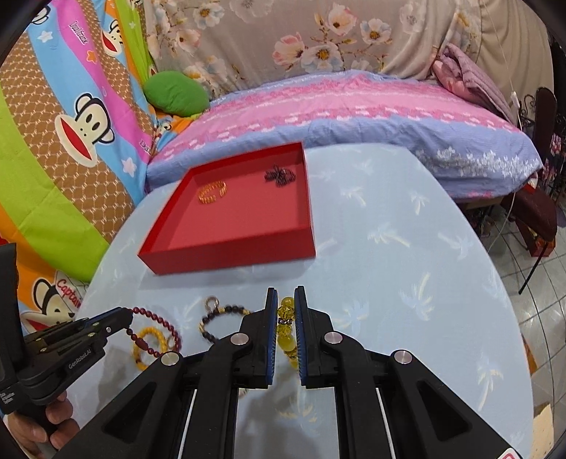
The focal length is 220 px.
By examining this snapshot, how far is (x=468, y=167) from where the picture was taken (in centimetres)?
40.8

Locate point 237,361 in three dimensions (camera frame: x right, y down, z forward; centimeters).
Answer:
(-1.6, 4.6, 6.8)

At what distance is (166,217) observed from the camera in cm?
34.5

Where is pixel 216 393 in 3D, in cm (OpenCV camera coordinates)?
(-1.9, 4.7, 5.0)

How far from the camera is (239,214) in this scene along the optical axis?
1.175 ft

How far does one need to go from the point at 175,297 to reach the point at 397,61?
1356 millimetres

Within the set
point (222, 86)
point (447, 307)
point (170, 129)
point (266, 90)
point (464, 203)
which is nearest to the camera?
point (447, 307)

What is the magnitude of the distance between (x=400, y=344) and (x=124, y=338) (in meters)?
0.339

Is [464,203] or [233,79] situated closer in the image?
[464,203]

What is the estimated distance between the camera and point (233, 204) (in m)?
0.384

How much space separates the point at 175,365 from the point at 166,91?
1.091 meters

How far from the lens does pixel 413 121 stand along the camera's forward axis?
0.442 m

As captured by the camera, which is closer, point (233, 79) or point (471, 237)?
point (471, 237)

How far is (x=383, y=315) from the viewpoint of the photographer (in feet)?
0.627

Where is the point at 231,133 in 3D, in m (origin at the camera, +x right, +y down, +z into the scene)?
(-0.145, -0.269, 0.581)

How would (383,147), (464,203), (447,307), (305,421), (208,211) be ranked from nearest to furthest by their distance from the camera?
(305,421)
(447,307)
(208,211)
(383,147)
(464,203)

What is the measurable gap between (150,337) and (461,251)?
15.86 inches

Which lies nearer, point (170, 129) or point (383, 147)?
point (383, 147)

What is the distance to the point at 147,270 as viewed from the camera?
1.037 feet

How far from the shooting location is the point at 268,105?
74.8 cm

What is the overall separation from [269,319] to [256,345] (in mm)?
16

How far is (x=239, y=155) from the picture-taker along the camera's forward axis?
420 mm

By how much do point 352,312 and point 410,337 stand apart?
0.064m
